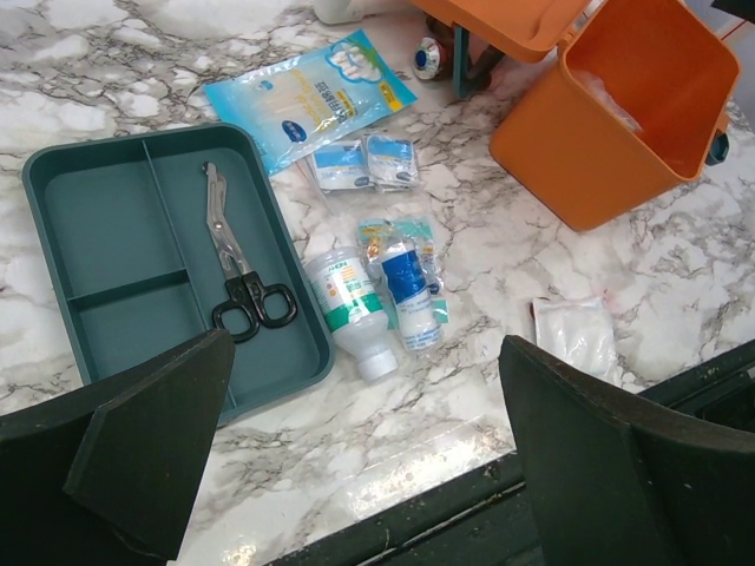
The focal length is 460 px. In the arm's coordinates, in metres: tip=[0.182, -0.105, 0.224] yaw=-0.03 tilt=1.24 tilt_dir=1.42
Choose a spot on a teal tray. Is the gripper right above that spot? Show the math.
Teal tray: pixel (119, 203)
Spot straight below the gripper: (275, 406)
Gap right in the image ≈ -0.125 m
Gap up in the image ≈ 0.141 m
Image right, in the arm's axes = (cos(yaw), sin(yaw)) = (cos(-0.03), sin(-0.03)) = (1.000, -0.030)
Image up, in the arm's axes = (-sin(yaw), cos(yaw)) = (0.030, 1.000)
Move = gap right × image right + gap up × image up = -0.125 × (1.000, -0.030) + 0.141 × (0.030, 1.000) = (-0.121, 0.145) m
New position = tip + move = (0.182, -0.105) + (-0.121, 0.145) = (0.061, 0.040) m
Distance to move = √((-0.121)² + 0.145²) = 0.189 m
Lined up (within 0.02 m)? 0.189 ≥ 0.02, so no
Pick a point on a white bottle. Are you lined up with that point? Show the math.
White bottle: pixel (345, 291)
Spot straight below the gripper: (275, 406)
Gap right in the image ≈ 0.039 m
Gap up in the image ≈ 0.078 m
Image right, in the arm's axes = (cos(yaw), sin(yaw)) = (cos(-0.03), sin(-0.03)) = (1.000, -0.030)
Image up, in the arm's axes = (-sin(yaw), cos(yaw)) = (0.030, 1.000)
Move = gap right × image right + gap up × image up = 0.039 × (1.000, -0.030) + 0.078 × (0.030, 1.000) = (0.041, 0.077) m
New position = tip + move = (0.182, -0.105) + (0.041, 0.077) = (0.223, -0.028) m
Distance to move = √(0.041² + 0.077²) = 0.087 m
Lined up (within 0.02 m)? 0.087 ≥ 0.02, so no
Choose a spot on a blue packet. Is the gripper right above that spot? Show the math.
Blue packet: pixel (297, 105)
Spot straight below the gripper: (275, 406)
Gap right in the image ≈ -0.001 m
Gap up in the image ≈ 0.265 m
Image right, in the arm's axes = (cos(yaw), sin(yaw)) = (cos(-0.03), sin(-0.03)) = (1.000, -0.030)
Image up, in the arm's axes = (-sin(yaw), cos(yaw)) = (0.030, 1.000)
Move = gap right × image right + gap up × image up = -0.001 × (1.000, -0.030) + 0.265 × (0.030, 1.000) = (0.007, 0.265) m
New position = tip + move = (0.182, -0.105) + (0.007, 0.265) = (0.189, 0.160) m
Distance to move = √(0.007² + 0.265²) = 0.265 m
Lined up (within 0.02 m)? 0.265 ≥ 0.02, so no
